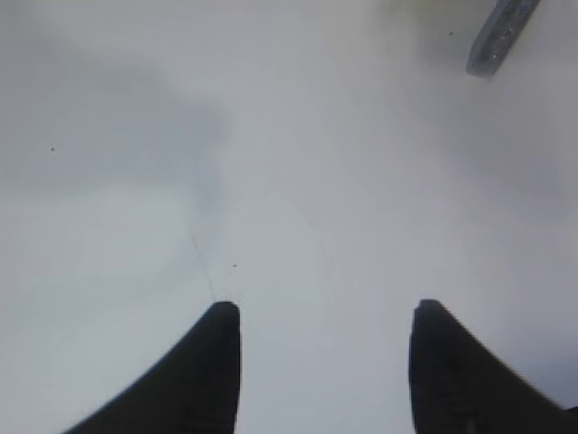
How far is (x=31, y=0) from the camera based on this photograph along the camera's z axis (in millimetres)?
287

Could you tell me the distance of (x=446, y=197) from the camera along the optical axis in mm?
306

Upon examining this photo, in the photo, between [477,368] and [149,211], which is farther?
[149,211]

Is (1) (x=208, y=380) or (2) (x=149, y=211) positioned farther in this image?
(2) (x=149, y=211)

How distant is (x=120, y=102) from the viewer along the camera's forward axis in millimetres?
294

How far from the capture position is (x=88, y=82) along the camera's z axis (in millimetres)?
293

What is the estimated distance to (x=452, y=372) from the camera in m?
0.089

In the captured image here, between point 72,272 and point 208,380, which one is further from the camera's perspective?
point 72,272

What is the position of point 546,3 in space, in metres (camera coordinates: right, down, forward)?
(0.143, -0.118, 0.296)

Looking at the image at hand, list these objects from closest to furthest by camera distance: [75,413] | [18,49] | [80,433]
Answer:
[80,433] → [18,49] → [75,413]

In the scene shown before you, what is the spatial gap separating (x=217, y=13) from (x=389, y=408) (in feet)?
0.786

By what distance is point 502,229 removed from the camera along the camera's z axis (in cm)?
30.9

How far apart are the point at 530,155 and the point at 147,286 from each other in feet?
0.743

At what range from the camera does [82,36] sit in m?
0.290

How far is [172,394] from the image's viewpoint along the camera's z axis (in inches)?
3.27

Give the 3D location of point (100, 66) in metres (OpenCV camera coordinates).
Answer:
(-0.099, -0.079, 0.292)

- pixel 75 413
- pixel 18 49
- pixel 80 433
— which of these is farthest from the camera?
pixel 75 413

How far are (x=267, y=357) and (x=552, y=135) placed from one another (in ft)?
0.672

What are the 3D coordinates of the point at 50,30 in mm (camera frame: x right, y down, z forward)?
(-123, -97, 289)

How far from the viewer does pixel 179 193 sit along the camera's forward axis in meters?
0.300

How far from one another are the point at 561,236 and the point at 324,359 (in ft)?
0.505

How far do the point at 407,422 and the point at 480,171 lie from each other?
150 mm

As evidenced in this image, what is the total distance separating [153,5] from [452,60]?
0.538 feet
